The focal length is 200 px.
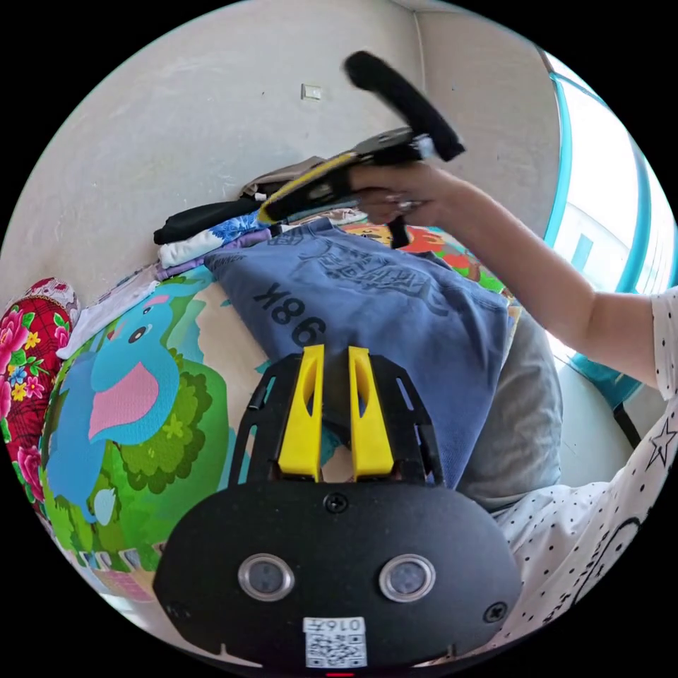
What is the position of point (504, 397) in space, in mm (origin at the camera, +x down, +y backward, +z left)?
(111, -323, -344)

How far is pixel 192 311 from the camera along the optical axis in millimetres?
346

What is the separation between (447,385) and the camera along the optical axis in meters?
0.19

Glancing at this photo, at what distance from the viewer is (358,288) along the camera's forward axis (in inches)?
11.93

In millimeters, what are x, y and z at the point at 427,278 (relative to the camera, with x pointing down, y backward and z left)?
(-116, -318, -153)

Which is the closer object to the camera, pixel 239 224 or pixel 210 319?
pixel 210 319

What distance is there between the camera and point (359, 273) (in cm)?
34.4

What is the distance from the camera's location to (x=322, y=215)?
2.415 ft

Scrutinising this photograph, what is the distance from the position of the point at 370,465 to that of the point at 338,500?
0.02 m

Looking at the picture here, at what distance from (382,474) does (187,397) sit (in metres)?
0.26

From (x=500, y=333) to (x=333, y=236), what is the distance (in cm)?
48.5

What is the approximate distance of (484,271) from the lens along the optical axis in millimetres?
428

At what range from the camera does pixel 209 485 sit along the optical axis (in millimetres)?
142

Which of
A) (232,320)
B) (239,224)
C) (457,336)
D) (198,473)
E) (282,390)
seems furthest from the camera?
(239,224)

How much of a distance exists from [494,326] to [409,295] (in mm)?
139

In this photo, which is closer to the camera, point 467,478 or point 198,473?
point 198,473

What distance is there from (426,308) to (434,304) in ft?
0.08

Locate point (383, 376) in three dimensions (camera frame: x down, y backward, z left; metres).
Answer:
(0.016, -0.098, -0.022)

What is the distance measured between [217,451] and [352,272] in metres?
0.34

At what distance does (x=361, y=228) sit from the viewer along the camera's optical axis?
2.338 feet

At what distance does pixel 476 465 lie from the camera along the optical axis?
13.23 inches

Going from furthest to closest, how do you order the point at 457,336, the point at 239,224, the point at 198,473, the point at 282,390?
the point at 239,224 → the point at 457,336 → the point at 198,473 → the point at 282,390

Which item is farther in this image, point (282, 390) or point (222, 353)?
point (222, 353)
